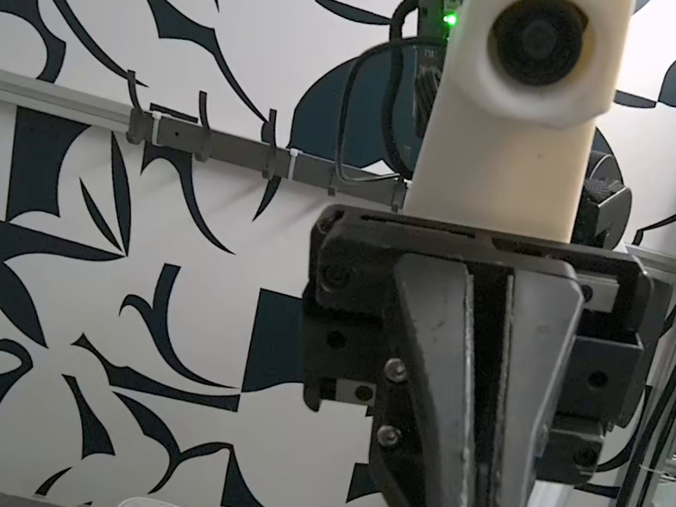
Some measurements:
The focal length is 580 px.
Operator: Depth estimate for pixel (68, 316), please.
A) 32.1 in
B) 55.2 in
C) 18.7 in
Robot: A) 32.1 in
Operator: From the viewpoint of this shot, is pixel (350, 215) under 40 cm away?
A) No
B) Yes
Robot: B) Yes
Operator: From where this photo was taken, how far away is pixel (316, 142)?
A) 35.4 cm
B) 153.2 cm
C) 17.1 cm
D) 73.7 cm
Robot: D) 73.7 cm
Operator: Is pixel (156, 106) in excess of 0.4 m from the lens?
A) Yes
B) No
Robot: A) Yes
